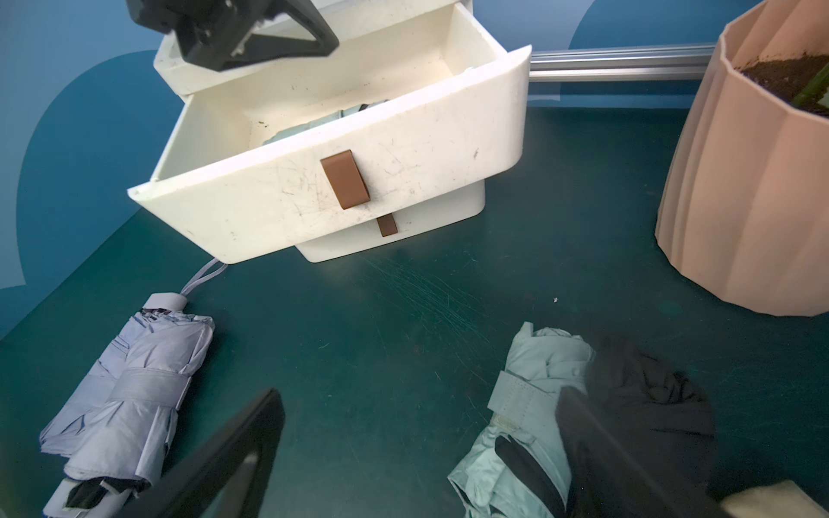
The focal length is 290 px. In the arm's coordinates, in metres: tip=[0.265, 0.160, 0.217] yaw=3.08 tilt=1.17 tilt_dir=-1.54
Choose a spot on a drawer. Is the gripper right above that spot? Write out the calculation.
Drawer: pixel (246, 197)
Where the gripper would land: (461, 469)
Offset right in the image ≈ -0.121 m
Offset up in the image ≈ 0.131 m
Image right, in the arm's axes = (cos(yaw), sin(yaw)) = (cos(3.08), sin(3.08)) = (-0.998, 0.062)
Image up, in the arm's axes = (-sin(yaw), cos(yaw)) = (-0.062, -0.998)
Move = offset right × image right + offset up × image up = -0.121 × (-0.998, 0.062) + 0.131 × (-0.062, -0.998) = (0.113, -0.138) m
Target = tip + move = (0.265, 0.160) + (0.113, -0.138) = (0.378, 0.022) m
Distance to move = √(0.113² + (-0.138)²) = 0.178 m
Lined up (within 0.02 m)? 0.178 ≥ 0.02, so no
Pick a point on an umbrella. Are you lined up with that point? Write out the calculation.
Umbrella: pixel (110, 428)
Where the gripper would land: (461, 469)
Offset right in the image ≈ -0.333 m
Offset up in the image ≈ 0.029 m
Image right, in the arm's axes = (cos(yaw), sin(yaw)) = (cos(3.08), sin(3.08)) = (-0.998, 0.062)
Image up, in the arm's axes = (-sin(yaw), cos(yaw)) = (-0.062, -0.998)
Move = offset right × image right + offset up × image up = -0.333 × (-0.998, 0.062) + 0.029 × (-0.062, -0.998) = (0.331, -0.050) m
Target = tip + move = (0.265, 0.160) + (0.331, -0.050) = (0.596, 0.110) m
Distance to move = √(0.331² + (-0.050)²) = 0.335 m
Lined up (within 0.02 m)? 0.335 ≥ 0.02, so no
